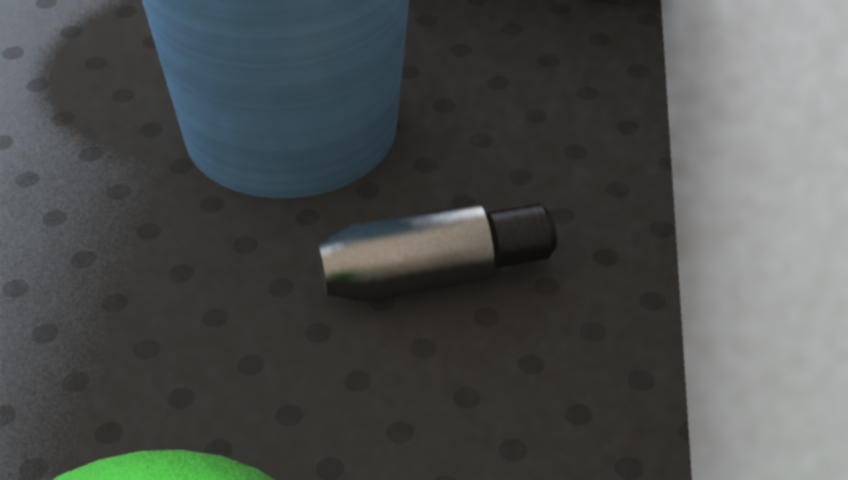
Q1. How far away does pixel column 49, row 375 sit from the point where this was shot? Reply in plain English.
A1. Roughly 29.0 cm from the viewpoint.

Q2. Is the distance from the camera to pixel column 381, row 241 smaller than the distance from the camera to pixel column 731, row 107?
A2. No

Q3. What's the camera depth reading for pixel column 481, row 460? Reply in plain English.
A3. That's 27.5 cm.

